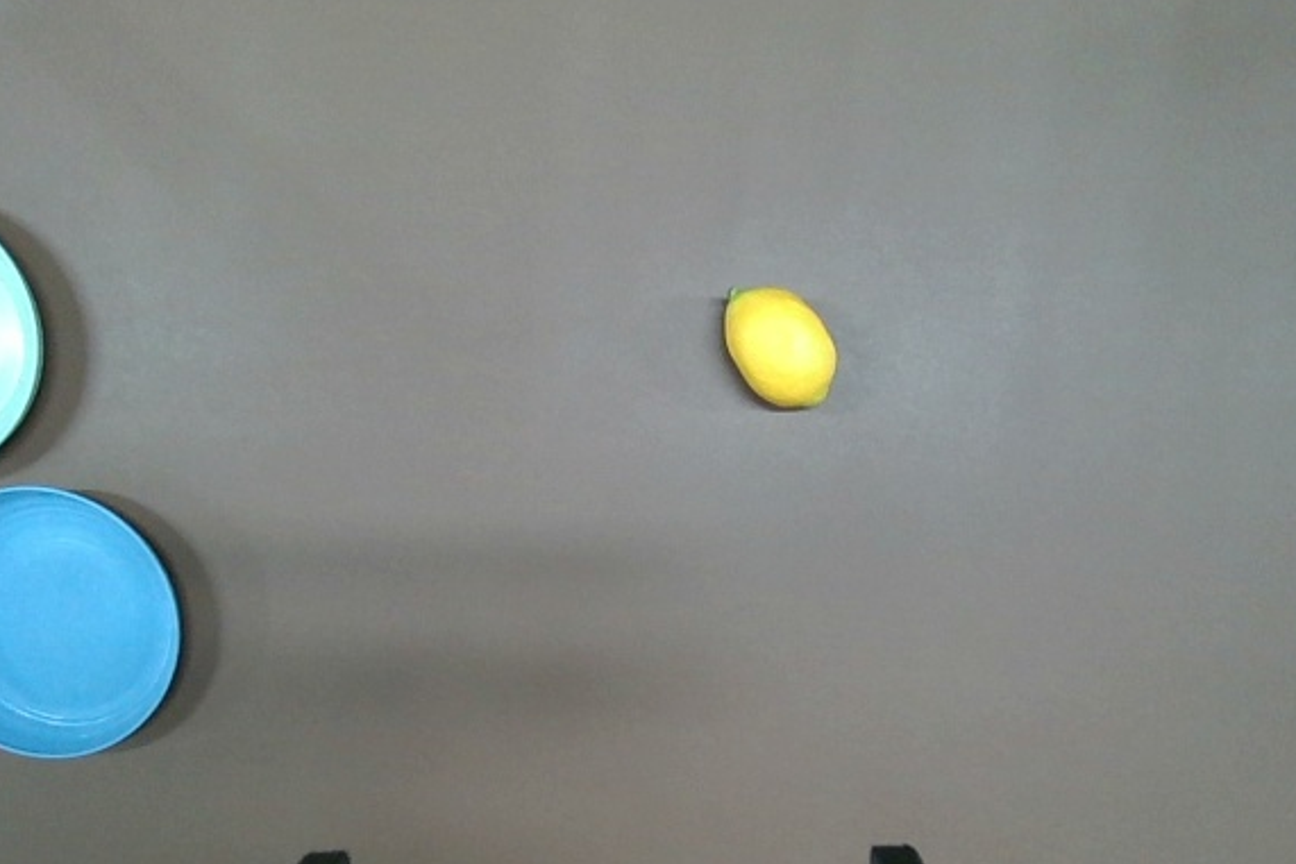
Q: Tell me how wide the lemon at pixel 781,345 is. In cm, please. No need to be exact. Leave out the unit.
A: 7
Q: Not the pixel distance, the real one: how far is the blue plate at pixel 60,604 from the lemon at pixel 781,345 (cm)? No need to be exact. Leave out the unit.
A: 56
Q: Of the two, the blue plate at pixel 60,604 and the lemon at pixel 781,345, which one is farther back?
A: blue plate
